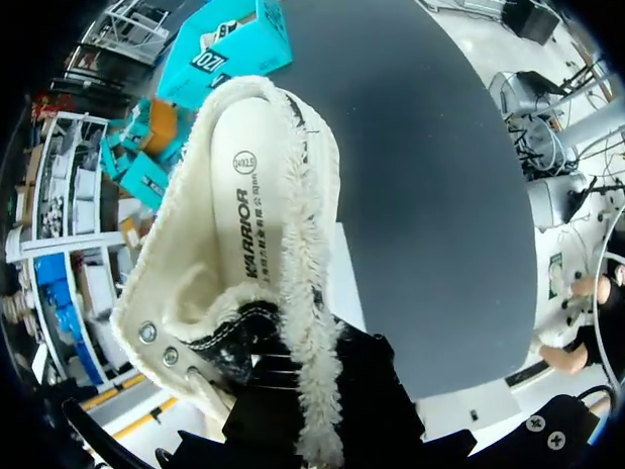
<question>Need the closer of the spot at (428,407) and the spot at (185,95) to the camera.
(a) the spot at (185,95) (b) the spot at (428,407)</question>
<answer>(b)</answer>
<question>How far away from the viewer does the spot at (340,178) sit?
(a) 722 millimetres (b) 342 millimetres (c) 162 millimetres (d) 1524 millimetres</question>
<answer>(b)</answer>
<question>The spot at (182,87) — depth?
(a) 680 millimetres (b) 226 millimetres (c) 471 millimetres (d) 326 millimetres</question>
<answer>(d)</answer>
